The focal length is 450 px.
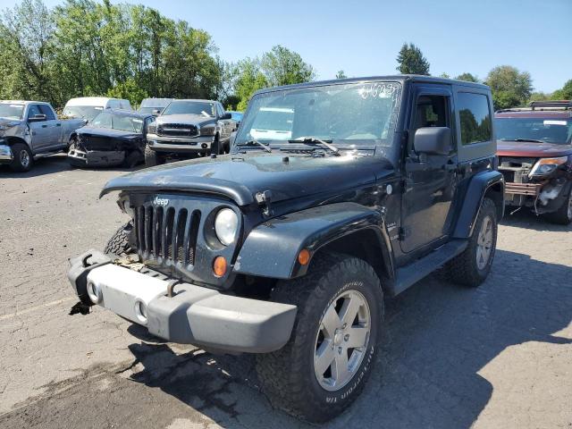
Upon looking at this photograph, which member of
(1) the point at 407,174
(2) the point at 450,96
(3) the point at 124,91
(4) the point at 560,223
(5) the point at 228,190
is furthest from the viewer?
(3) the point at 124,91

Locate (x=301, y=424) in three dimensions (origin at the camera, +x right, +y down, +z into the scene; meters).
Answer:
(0.09, 1.19, 2.56)

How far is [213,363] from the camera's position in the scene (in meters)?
3.16

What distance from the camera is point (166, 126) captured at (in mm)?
12352

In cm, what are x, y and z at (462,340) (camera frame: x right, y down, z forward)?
(138, 99, 353)

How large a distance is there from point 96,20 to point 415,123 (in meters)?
50.7

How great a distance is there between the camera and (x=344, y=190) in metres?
2.89

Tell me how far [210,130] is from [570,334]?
10449mm

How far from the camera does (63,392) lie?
284cm

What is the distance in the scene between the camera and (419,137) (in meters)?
3.29

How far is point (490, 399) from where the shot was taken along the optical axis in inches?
110

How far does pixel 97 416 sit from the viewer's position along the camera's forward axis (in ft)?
8.58

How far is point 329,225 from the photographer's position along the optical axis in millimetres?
2365

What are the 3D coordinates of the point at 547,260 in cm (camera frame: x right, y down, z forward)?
(322, 57, 555)

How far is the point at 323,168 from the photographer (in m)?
2.92

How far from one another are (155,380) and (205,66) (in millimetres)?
51779

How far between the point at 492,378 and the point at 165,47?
170 ft

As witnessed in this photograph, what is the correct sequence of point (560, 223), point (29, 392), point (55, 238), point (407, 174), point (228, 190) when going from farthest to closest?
point (560, 223), point (55, 238), point (407, 174), point (29, 392), point (228, 190)

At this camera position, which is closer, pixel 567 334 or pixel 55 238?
pixel 567 334

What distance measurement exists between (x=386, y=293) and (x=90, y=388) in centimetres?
203

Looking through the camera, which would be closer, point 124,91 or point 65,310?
point 65,310

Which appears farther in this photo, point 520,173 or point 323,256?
point 520,173

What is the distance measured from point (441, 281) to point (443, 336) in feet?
4.19
